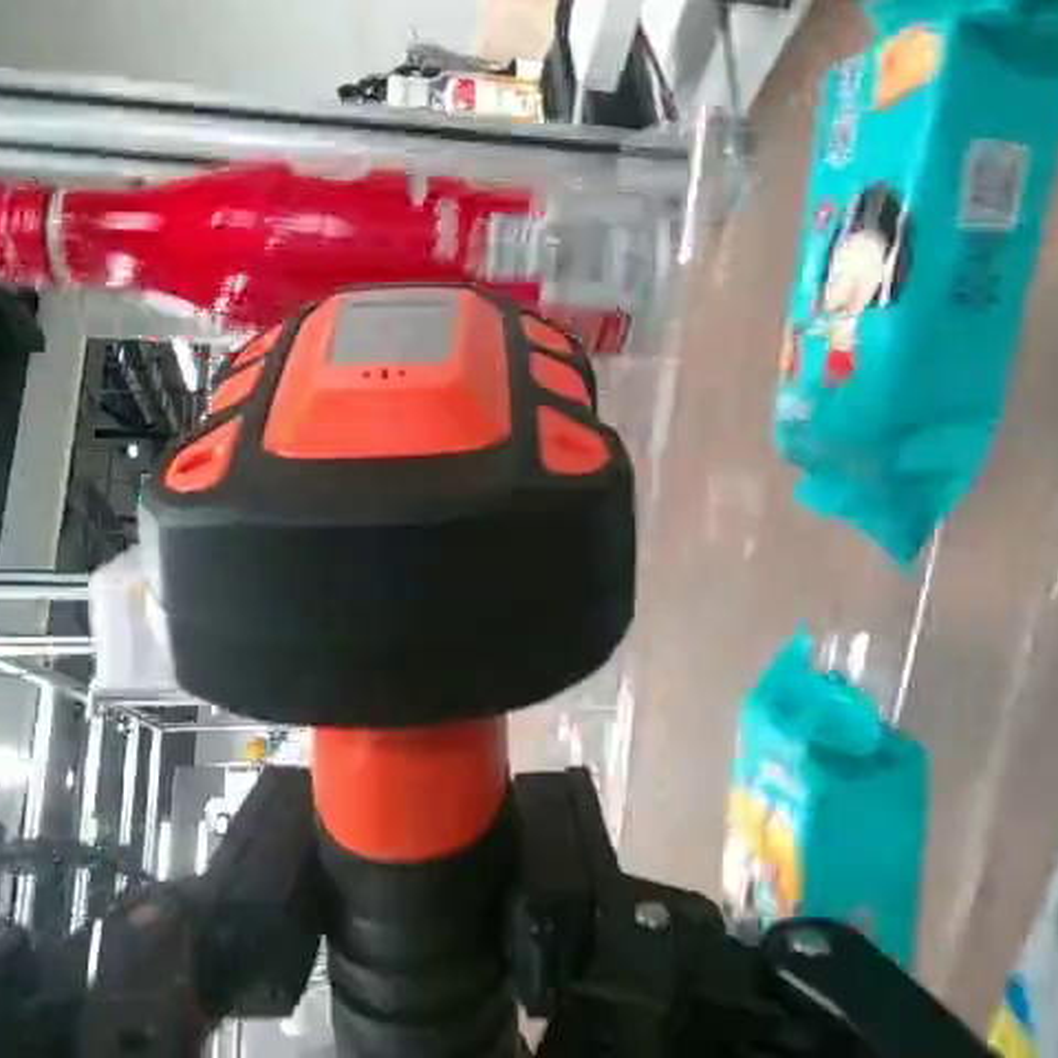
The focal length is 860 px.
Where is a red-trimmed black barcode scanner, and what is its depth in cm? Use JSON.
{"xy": [384, 534], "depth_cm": 8.1}
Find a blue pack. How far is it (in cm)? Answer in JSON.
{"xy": [944, 122], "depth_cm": 16.5}
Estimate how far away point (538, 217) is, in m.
0.233
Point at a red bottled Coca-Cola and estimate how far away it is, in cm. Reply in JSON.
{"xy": [247, 243], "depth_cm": 23.1}
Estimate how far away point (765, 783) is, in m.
0.219
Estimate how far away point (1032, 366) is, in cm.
21.8
